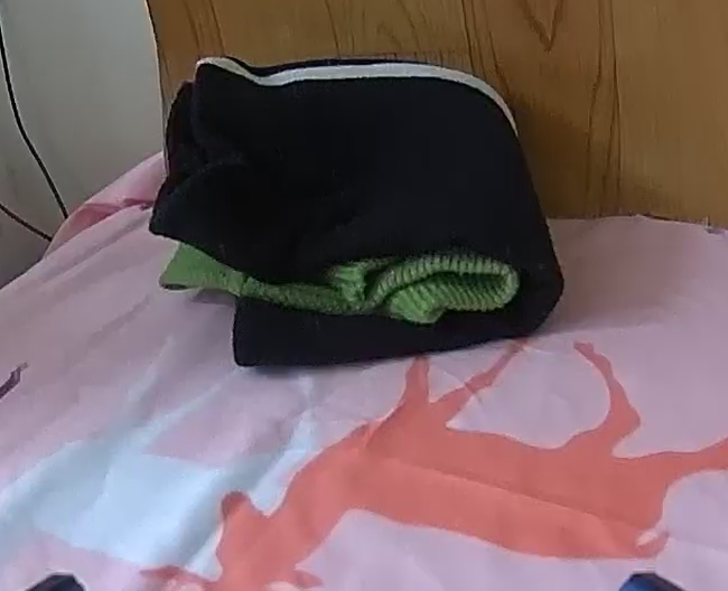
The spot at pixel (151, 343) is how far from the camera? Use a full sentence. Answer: The spot at pixel (151, 343) appears at a camera distance of 16.7 in.
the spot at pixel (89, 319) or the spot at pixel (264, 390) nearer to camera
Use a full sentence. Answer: From the camera's viewpoint, the closer of the spot at pixel (89, 319) and the spot at pixel (264, 390) is the spot at pixel (264, 390).
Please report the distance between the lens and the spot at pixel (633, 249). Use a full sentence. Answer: Looking through the camera, the spot at pixel (633, 249) is about 17.7 in away.
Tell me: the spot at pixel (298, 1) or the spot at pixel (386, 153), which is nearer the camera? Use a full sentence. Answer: Comparing the spot at pixel (298, 1) and the spot at pixel (386, 153), the smaller distance from the camera belongs to the spot at pixel (386, 153).
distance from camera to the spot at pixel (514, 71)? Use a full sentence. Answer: Along the camera's viewing axis, the spot at pixel (514, 71) is 19.2 in out.
